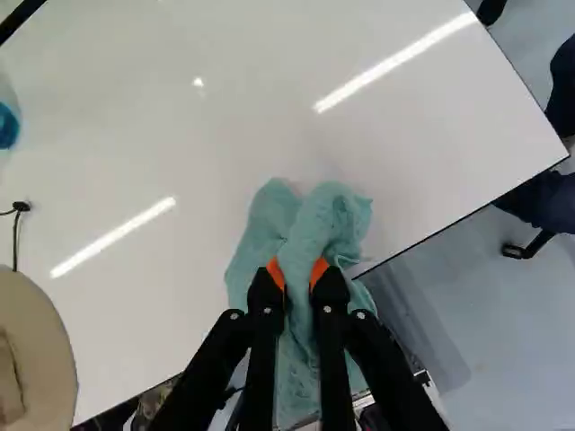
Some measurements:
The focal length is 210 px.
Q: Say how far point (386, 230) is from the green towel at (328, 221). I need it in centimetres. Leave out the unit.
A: 13.1
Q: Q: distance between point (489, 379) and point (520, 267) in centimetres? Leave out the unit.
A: 53.4
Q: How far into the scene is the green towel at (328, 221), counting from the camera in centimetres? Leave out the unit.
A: 14.9
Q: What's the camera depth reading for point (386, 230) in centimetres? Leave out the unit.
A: 24.9
